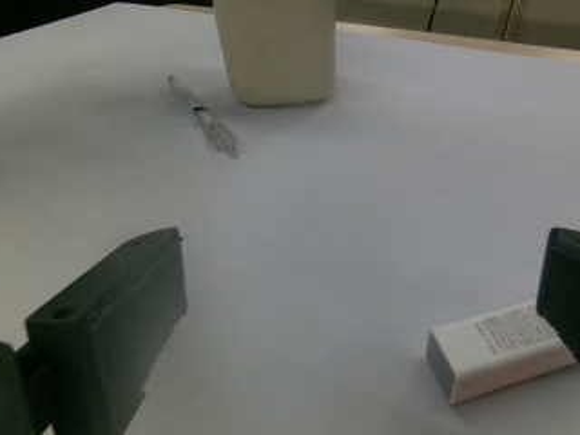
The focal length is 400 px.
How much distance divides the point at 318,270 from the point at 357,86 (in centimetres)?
20.5

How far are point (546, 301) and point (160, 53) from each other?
44.0 cm

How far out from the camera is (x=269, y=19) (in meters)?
0.260

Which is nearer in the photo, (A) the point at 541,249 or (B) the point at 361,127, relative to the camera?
(A) the point at 541,249

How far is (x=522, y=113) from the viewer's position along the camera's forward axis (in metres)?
0.272

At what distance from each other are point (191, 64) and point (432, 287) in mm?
334

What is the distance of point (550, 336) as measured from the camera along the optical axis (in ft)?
0.394

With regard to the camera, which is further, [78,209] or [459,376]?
[78,209]

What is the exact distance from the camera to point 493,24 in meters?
1.286

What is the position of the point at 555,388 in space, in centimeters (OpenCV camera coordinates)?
(9.2, 5.9, 12.7)

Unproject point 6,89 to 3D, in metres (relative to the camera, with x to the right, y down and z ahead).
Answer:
(-0.257, -0.117, 0.382)

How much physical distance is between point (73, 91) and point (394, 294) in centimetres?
34.1

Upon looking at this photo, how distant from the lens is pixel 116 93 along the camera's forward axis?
1.167ft

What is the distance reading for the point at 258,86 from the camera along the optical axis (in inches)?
11.77

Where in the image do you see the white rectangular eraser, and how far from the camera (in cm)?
(495, 348), 12.0 cm

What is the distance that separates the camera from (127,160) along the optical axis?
0.268m

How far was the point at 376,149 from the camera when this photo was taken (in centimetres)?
25.2

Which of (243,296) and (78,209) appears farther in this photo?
(78,209)
